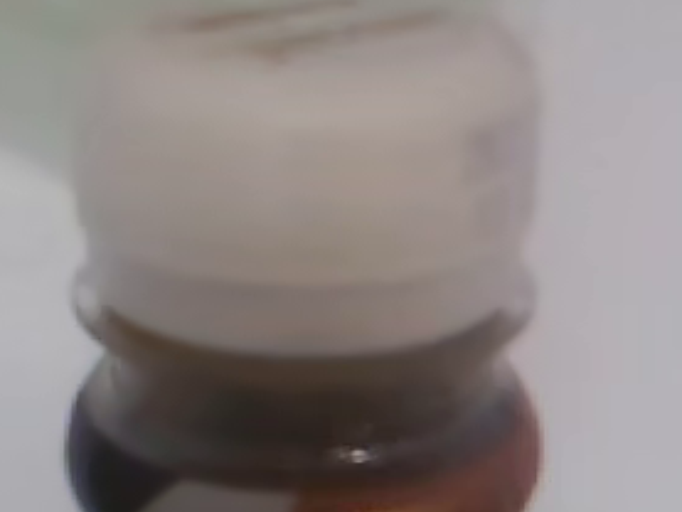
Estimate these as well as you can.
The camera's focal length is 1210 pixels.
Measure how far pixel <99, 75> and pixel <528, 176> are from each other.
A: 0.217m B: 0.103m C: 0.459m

B

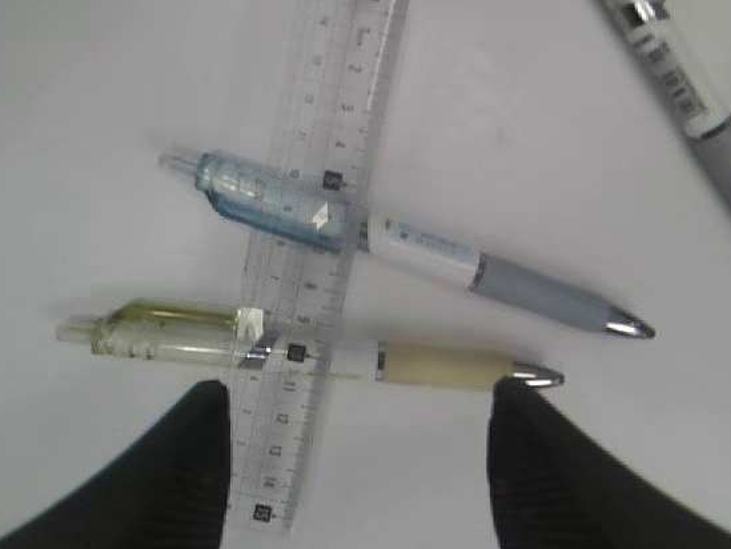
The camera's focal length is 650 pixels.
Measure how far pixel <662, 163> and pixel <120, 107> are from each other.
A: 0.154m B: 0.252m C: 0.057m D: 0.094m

A

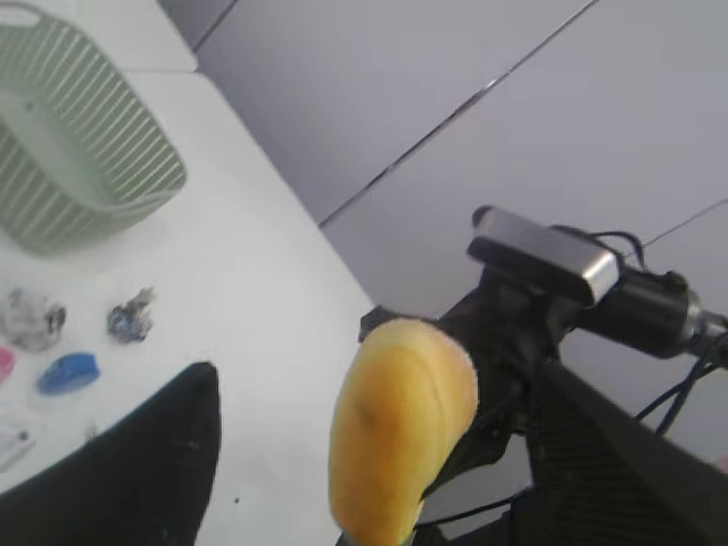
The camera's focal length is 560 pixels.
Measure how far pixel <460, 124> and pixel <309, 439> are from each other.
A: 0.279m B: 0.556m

B

